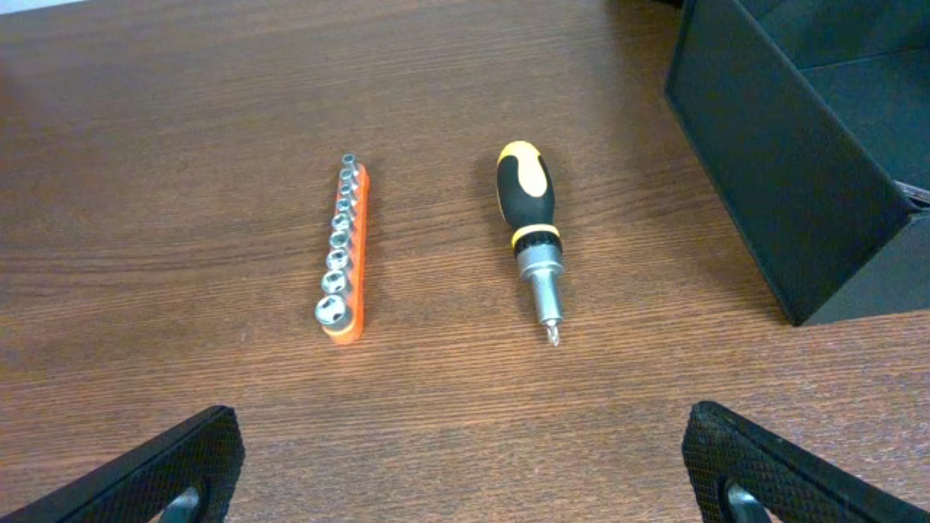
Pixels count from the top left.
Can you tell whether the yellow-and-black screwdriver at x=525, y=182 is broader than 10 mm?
yes

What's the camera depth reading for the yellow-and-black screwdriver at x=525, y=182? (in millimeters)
Roughly 248 mm from the viewpoint.

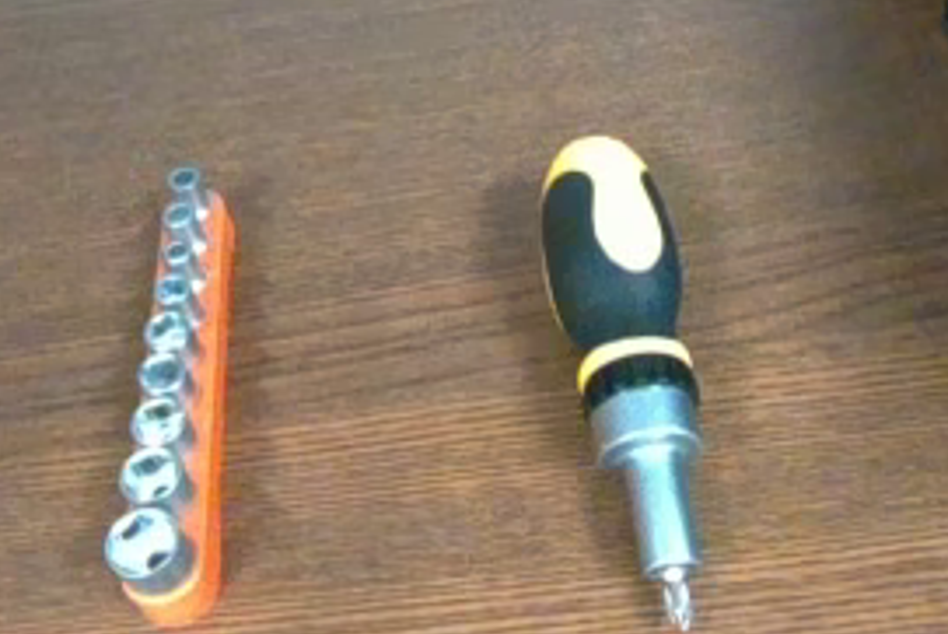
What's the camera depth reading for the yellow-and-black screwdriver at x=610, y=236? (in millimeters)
Roughly 248 mm from the viewpoint.

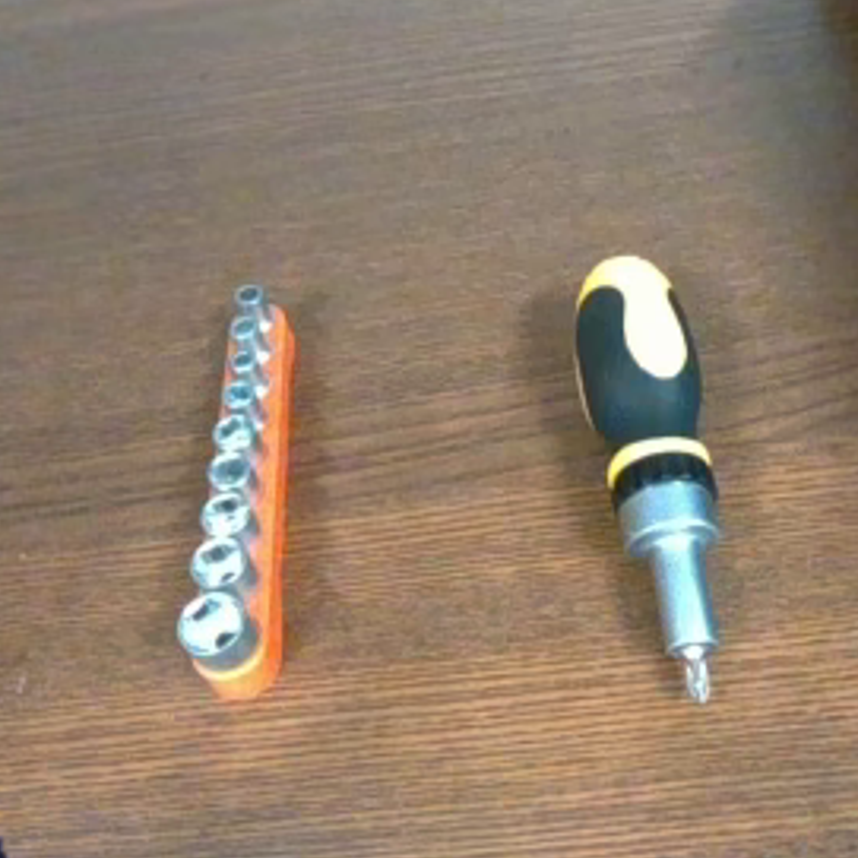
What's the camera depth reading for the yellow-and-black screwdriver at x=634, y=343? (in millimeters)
Roughly 248 mm from the viewpoint.

